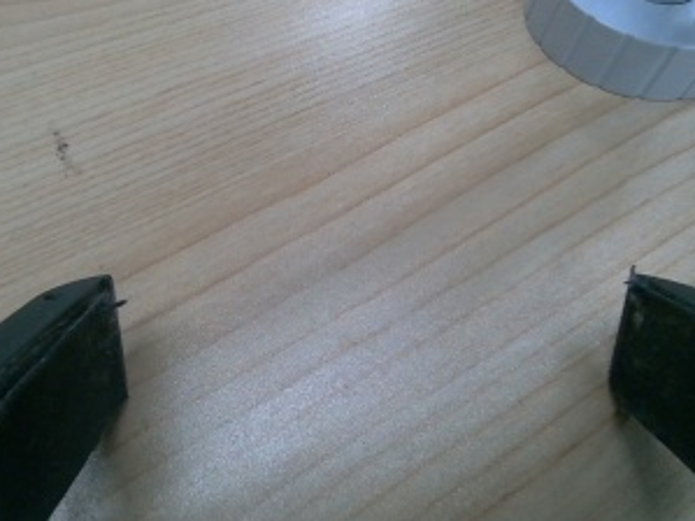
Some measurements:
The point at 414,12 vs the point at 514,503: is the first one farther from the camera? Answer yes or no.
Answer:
yes
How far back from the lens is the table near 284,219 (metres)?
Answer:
0.111 m
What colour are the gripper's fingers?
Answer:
Black or very dark.
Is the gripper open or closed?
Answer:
The gripper is open.
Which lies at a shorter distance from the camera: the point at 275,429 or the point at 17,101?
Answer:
the point at 275,429
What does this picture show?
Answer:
A close view of a light wooden surface between two dark gripper fingers, with part of a round grey object with a ridged edge at the top right.
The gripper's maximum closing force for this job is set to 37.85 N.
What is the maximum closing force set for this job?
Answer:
The maximum closing force is set to 37.85 N.
